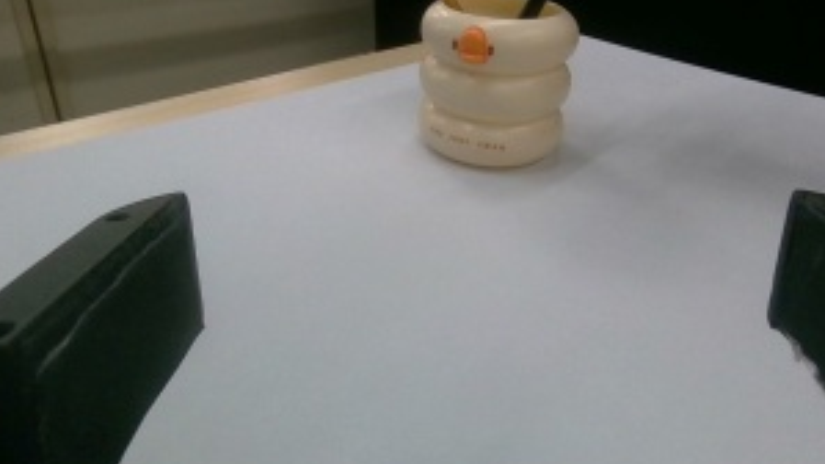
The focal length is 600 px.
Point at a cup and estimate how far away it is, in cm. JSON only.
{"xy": [492, 70], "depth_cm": 36.2}
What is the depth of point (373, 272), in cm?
29.7
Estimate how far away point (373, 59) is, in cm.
66.3
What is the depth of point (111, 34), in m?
1.420
